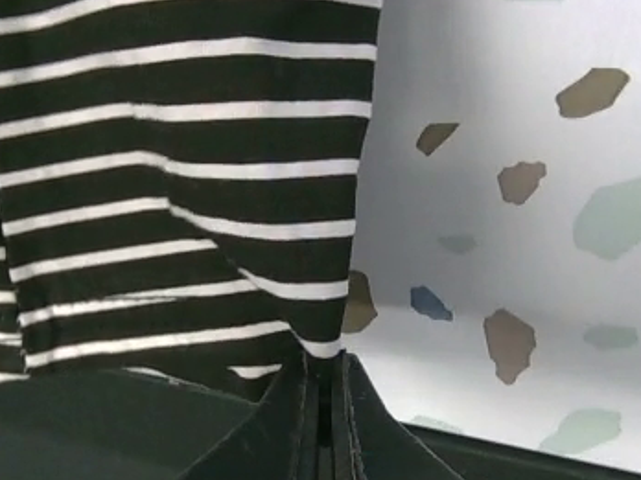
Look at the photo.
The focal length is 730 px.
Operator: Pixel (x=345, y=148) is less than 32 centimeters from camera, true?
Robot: Yes.
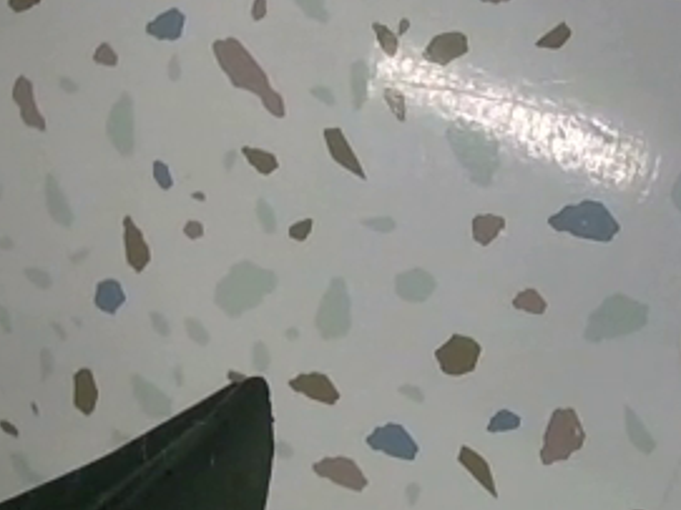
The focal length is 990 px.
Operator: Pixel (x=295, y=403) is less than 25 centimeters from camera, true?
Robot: No.
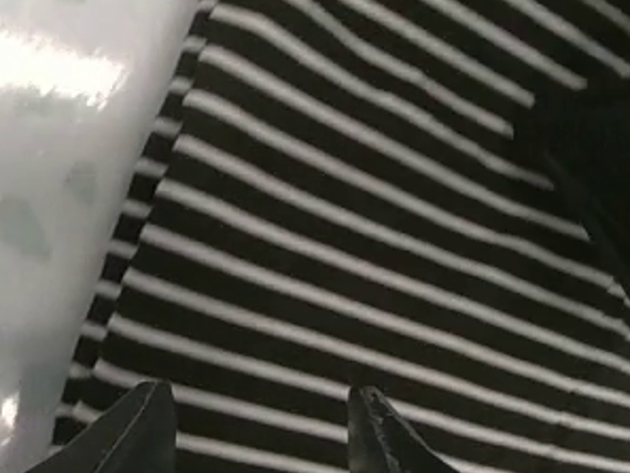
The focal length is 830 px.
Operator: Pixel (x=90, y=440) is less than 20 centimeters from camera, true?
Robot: Yes.
